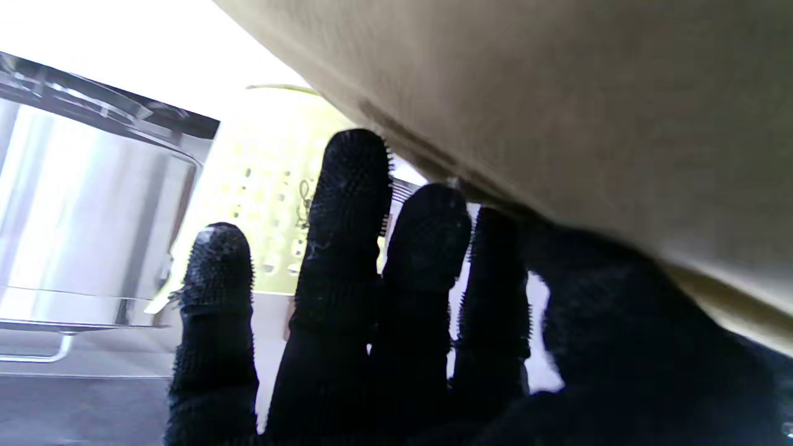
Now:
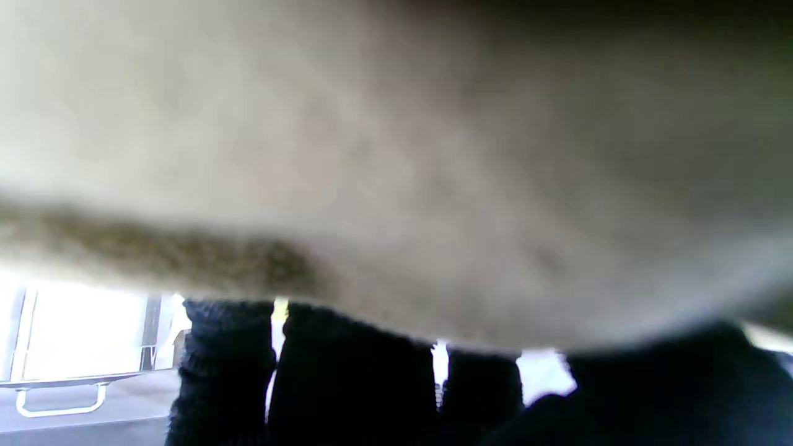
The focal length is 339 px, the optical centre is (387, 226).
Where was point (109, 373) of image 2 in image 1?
[78, 322]
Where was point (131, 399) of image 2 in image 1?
[99, 353]
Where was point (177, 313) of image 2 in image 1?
[163, 266]
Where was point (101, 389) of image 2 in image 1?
[66, 339]
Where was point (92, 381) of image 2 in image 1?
[58, 329]
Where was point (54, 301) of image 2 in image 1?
[23, 233]
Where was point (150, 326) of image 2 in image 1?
[131, 277]
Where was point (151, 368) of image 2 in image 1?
[127, 322]
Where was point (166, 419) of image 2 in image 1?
[136, 380]
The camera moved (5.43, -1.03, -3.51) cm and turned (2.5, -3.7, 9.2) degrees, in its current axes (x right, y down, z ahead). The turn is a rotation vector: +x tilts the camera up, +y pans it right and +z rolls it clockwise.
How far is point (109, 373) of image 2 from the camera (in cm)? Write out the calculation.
Same point in image 1: (78, 322)
Lens distortion: small
Without the rotation = (78, 322) rotated by (-2.5, 3.7, -9.2) degrees = (131, 378)
Shift in x = 131 - 109 = 22 px
Pixels from centre = 131 - 387 = -256 px
Depth = (focal length · move right - pixels from centre · move ahead) / shift = (339 · 5.43 - (-256) · (-3.51)) / 22 = (1840.77 - 898.56) / 22 = 942.21 / 22 = 42.8 cm
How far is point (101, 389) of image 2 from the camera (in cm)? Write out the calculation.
Same point in image 1: (66, 339)
Lens distortion: small
Without the rotation = (66, 339) rotated by (-2.5, 3.7, -9.2) degrees = (122, 396)
Shift in x = 122 - 101 = 21 px
Pixels from centre = 122 - 387 = -265 px
Depth = (focal length · move right - pixels from centre · move ahead) / shift = (339 · 5.43 - (-265) · (-3.51)) / 21 = (1840.77 - 930.15) / 21 = 910.62 / 21 = 43.4 cm
